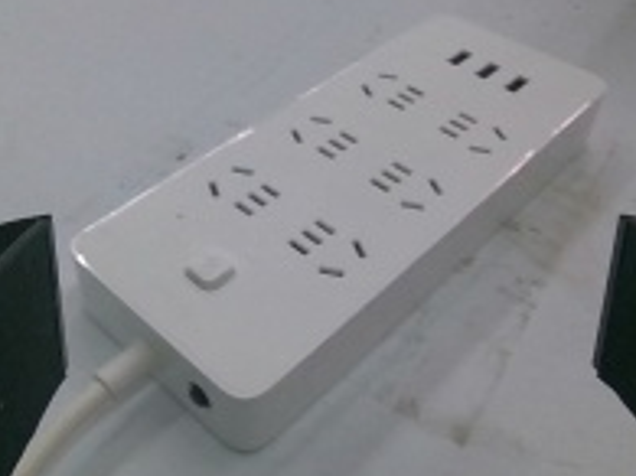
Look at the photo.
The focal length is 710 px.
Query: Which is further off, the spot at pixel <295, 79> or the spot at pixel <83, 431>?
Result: The spot at pixel <295, 79>
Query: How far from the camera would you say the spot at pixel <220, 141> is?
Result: About 31.1 cm
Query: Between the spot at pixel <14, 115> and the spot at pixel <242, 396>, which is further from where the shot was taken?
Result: The spot at pixel <14, 115>
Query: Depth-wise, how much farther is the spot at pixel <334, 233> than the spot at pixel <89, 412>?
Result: About 3.3 cm
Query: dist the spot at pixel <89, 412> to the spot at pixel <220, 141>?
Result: About 14.5 cm
